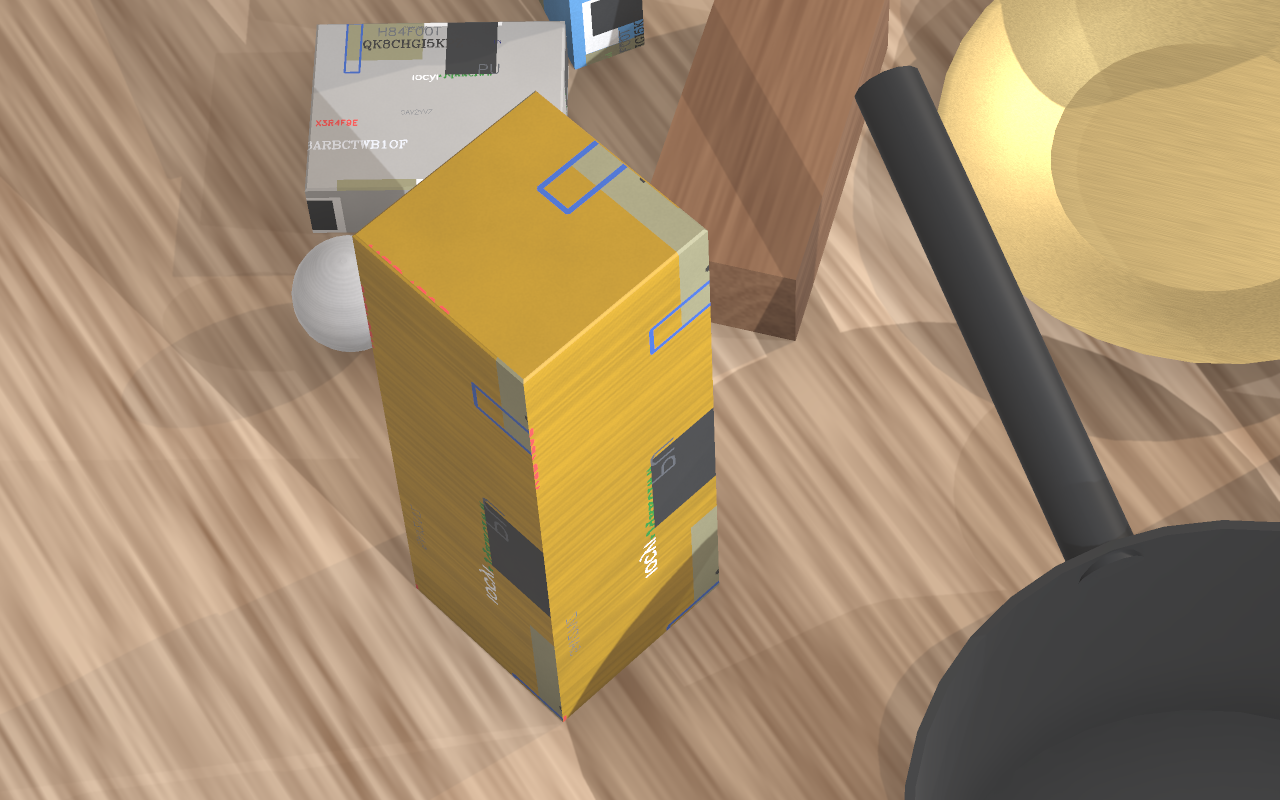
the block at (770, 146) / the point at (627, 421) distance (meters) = 0.2
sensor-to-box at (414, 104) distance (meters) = 1.2
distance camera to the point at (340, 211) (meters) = 1.2
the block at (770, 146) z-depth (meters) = 1.2
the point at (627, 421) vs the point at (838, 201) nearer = point at (627, 421)
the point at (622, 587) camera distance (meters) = 1.1
